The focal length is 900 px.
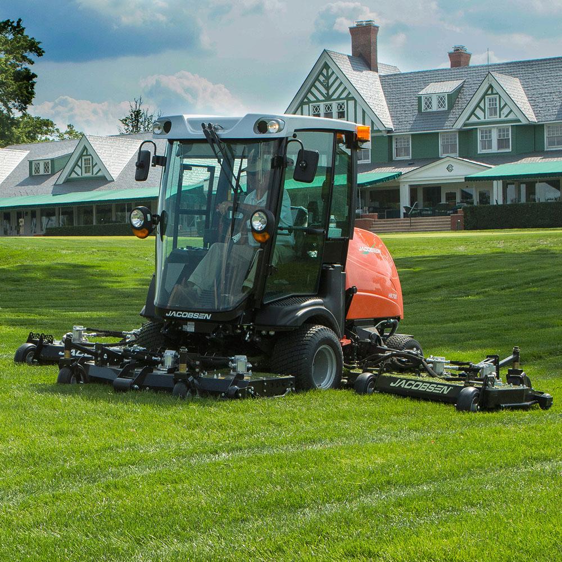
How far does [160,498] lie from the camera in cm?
519

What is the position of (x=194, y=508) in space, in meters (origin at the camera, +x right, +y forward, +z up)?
(-0.49, 5.05, -1.28)

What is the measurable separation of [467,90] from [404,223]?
1108 cm

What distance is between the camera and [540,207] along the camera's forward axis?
4153cm

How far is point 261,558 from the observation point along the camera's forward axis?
4.35 metres

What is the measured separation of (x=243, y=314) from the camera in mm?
8398

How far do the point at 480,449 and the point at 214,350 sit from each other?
330 cm

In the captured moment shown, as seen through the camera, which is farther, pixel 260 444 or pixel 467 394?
pixel 467 394

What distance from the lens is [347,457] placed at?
6125 mm

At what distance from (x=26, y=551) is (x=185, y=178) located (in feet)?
15.9

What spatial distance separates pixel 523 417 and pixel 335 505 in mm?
3058

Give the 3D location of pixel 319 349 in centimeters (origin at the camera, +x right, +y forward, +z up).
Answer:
(38, 874, -67)

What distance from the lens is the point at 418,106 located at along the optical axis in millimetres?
52094

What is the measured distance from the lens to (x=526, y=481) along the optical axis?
5.54m

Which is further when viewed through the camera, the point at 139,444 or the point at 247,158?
the point at 247,158

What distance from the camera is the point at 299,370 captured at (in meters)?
8.47

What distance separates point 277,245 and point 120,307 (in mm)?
11017

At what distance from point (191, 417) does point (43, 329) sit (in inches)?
298

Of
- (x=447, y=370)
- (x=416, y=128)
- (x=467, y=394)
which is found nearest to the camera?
(x=467, y=394)

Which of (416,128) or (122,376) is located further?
(416,128)

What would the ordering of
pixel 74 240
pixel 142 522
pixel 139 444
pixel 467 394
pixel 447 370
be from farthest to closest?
pixel 74 240
pixel 447 370
pixel 467 394
pixel 139 444
pixel 142 522

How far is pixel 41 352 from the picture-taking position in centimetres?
1008

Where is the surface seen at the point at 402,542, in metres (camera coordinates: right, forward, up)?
(0.61, 4.49, -1.31)
